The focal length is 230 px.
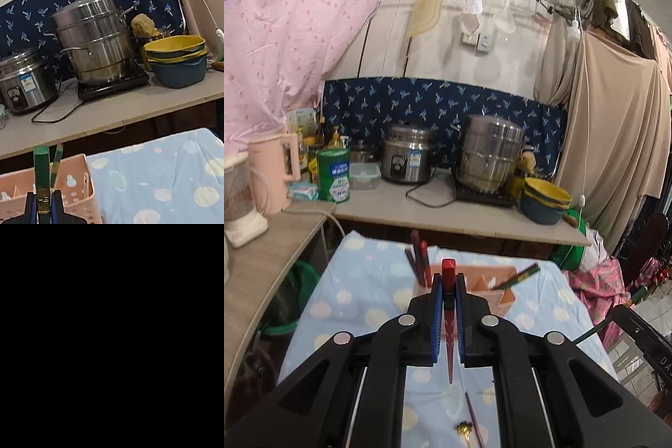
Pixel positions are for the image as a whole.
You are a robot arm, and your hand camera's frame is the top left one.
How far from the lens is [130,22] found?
990 mm

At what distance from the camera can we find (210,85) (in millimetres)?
758

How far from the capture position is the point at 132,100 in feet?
2.64

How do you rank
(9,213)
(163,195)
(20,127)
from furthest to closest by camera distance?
(20,127), (163,195), (9,213)

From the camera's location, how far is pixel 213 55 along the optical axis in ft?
3.59

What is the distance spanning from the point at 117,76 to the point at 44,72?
0.33 m

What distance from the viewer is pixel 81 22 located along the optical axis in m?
0.78

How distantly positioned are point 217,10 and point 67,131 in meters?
0.93

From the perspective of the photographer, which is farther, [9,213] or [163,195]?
[163,195]

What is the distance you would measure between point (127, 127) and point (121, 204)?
40.9 cm

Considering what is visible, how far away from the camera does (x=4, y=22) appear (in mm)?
1054

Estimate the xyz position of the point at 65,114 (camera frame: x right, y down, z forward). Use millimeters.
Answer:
(-171, 10, 844)

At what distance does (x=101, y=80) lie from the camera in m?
0.88

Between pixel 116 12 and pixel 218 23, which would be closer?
pixel 116 12

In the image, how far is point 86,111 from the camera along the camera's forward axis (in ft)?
2.70

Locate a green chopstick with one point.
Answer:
[42, 167]

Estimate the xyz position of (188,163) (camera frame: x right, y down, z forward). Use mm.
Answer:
(174, 105, 488)

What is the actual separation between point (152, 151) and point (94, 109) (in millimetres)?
320
